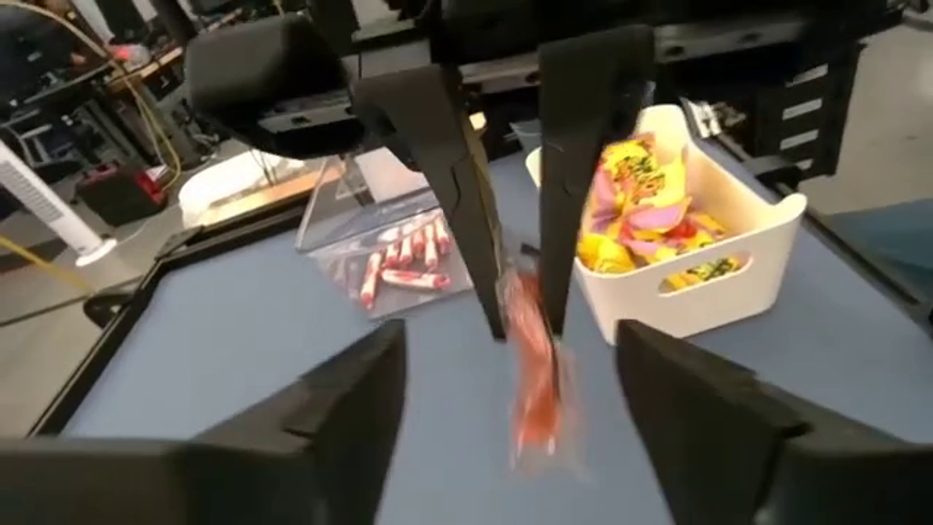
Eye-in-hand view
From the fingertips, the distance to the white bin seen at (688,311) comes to 23.3cm.
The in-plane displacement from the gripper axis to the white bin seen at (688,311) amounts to 12.9cm to the right and 7.4cm down.
